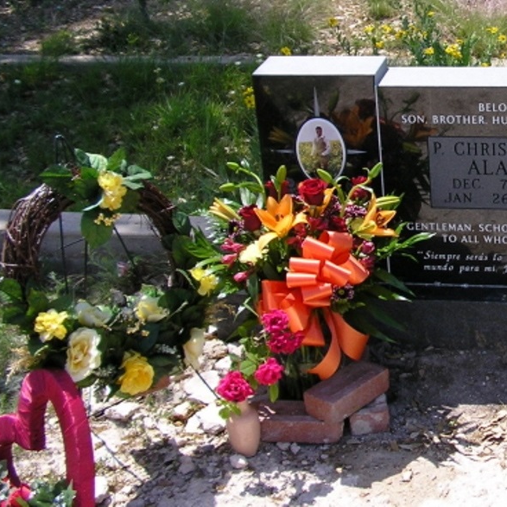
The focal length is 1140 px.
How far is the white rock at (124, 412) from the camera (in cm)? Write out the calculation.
Edges: (108, 419), (139, 404)
Actual size ≈ 13.6 cm
Size in the image = √((139 − 108)² + (419 − 404)²) = 34 px
Distance from the camera = focal length × actual size / size in the image = 1140 × 13.6 / 34 = 456.0 cm
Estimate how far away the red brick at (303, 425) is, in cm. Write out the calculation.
Edges: (260, 420), (344, 424)
Actual size ≈ 30.9 cm
Size in the image = √((344 − 260)² + (424 − 420)²) = 84 px
Distance from the camera = focal length × actual size / size in the image = 1140 × 30.9 / 84 = 419.4 cm
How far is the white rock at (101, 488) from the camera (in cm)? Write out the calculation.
Edges: (100, 475), (100, 504)
Actual size ≈ 10.0 cm
Size in the image = 504 − 475 = 29 px
Distance from the camera = focal length × actual size / size in the image = 1140 × 10.0 / 29 = 393.1 cm
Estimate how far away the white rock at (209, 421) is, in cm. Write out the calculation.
Edges: (204, 407), (217, 433)
Actual size ≈ 11.2 cm
Size in the image = √((217 − 204)² + (433 − 407)²) = 29 px
Distance from the camera = focal length × actual size / size in the image = 1140 × 11.2 / 29 = 440.3 cm
